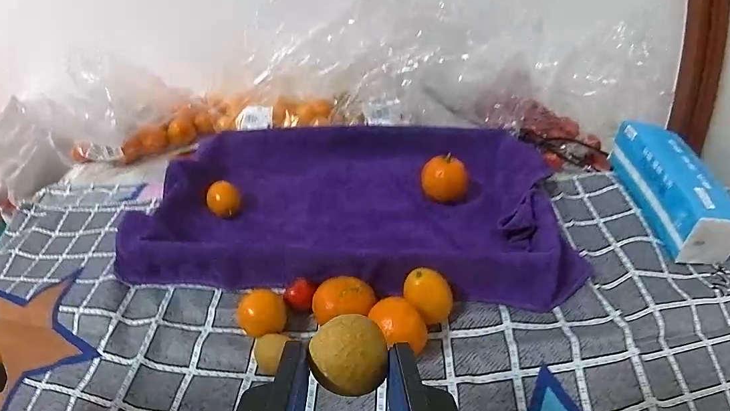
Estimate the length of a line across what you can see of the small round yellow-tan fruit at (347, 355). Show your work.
True size ≈ 2.4 cm
Edge pixels: (347, 314), (347, 395)
Size in pixels = 395 − 314 = 81 px
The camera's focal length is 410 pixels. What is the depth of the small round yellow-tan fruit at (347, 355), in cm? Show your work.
Depth = focal length × true size / size in pixels = 410 × 2.4 / 81 = 12.1 cm
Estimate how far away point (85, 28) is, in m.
0.506
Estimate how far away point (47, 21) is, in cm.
49.0
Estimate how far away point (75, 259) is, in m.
0.356
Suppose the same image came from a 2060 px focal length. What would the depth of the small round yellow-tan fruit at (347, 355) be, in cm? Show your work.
Depth = focal length × true size / size in pixels = 2060 × 2.4 / 81 = 61.0 cm
